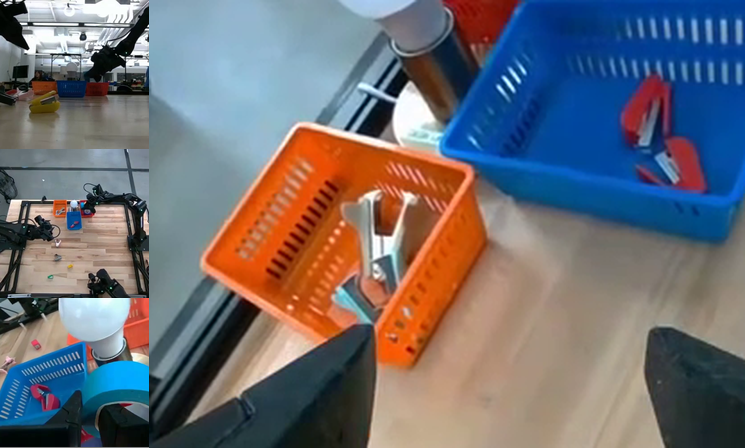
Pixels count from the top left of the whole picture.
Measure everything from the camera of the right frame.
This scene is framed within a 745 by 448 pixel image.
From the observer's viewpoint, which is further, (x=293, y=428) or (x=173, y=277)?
(x=173, y=277)

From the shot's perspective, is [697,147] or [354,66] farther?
[354,66]

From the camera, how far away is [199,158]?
2297 mm

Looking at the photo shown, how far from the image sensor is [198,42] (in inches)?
111.84

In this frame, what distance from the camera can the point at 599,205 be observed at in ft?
0.928

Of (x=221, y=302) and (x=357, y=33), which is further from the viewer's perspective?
(x=357, y=33)

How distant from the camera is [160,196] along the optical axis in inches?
90.04

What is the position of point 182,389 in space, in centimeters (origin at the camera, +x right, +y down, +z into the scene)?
(-17.2, 10.8, 37.2)

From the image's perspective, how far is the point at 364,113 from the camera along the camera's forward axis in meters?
0.422

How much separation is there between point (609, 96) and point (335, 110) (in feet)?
5.859

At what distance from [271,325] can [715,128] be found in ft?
0.961

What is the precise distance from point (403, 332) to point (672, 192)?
144 millimetres

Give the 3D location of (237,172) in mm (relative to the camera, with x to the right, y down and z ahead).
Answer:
(-752, -181, 2118)

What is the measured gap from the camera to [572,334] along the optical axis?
0.282 m

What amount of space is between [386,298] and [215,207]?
1916mm

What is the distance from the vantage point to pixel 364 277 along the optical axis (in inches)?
13.35

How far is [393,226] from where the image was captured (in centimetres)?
35.3

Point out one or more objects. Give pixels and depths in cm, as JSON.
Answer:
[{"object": "metal stapler remover", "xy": [372, 244], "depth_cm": 34.4}, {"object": "red stapler remover", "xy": [636, 112], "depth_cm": 31.1}]
